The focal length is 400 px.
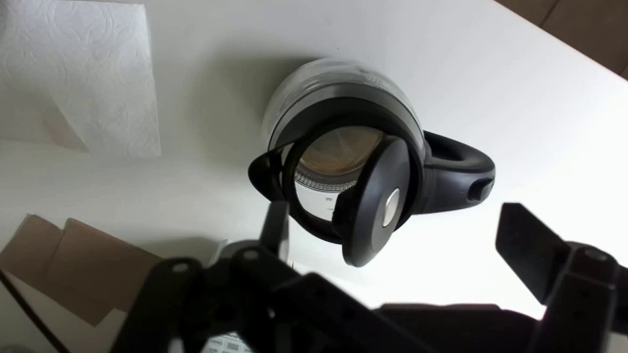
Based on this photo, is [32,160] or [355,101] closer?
[355,101]

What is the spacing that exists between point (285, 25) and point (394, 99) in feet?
0.647

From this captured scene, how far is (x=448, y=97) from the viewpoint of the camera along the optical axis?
0.485 metres

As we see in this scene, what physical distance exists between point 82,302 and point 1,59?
1.132 ft

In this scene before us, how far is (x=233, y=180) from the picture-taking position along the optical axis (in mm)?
521

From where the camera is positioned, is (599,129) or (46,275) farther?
(46,275)

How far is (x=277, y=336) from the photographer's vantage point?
0.322 ft

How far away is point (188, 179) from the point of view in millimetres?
519

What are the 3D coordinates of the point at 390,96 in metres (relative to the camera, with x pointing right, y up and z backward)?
(0.062, 0.066, -0.321)

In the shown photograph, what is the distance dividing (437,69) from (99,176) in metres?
0.448

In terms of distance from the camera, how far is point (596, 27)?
4.116 feet

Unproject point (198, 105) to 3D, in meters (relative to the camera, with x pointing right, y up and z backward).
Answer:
(-0.142, 0.087, -0.485)

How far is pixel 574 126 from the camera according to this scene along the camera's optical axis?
1.640 feet

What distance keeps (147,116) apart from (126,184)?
0.100 meters

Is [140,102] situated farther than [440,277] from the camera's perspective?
No

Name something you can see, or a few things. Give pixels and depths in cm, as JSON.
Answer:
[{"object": "lid", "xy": [370, 215], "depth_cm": 25.6}, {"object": "round silver button", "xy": [391, 207], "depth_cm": 27.5}]

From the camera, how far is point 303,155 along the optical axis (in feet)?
0.962

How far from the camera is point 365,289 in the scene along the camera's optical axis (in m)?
0.585
